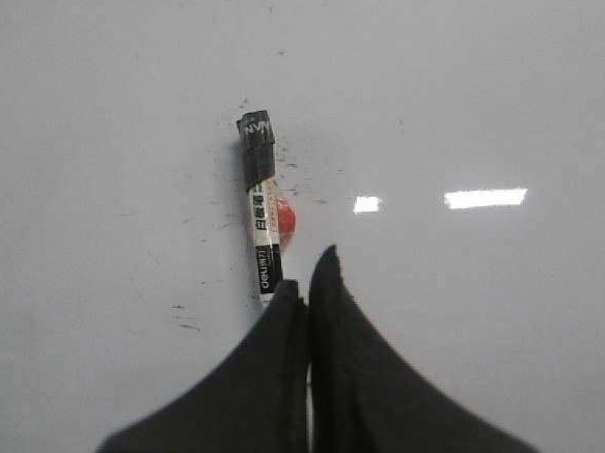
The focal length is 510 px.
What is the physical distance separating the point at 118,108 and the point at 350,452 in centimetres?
30.7

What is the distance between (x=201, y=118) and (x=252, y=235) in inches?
3.43

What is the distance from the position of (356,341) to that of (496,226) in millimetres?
259

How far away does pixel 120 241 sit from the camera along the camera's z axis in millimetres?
327

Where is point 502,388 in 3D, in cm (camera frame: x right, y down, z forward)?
(12.3, 9.9, 31.9)

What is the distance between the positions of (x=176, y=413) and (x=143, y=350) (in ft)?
0.91

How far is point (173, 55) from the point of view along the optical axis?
1.078 ft

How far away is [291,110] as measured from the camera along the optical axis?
1.069 ft

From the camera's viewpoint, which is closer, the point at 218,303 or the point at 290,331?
the point at 290,331

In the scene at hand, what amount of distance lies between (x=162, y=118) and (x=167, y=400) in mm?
177

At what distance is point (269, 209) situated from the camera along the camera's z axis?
0.30 meters

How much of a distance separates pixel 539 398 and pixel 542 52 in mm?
219

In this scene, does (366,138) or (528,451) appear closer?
(528,451)

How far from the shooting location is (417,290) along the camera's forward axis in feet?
1.05

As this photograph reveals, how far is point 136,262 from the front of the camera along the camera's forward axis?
12.84 inches

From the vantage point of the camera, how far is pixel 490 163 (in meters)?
0.32

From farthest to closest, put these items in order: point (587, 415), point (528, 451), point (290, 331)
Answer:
point (587, 415)
point (290, 331)
point (528, 451)

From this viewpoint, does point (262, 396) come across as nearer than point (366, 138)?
Yes

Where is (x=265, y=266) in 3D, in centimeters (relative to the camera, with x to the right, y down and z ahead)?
(-2.2, 2.3, 29.7)

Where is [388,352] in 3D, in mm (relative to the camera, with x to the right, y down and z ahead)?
(15, 21, 88)

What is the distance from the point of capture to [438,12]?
32.6cm

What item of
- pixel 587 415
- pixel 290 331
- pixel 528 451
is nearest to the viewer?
pixel 528 451

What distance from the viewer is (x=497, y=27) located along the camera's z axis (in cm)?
32.5
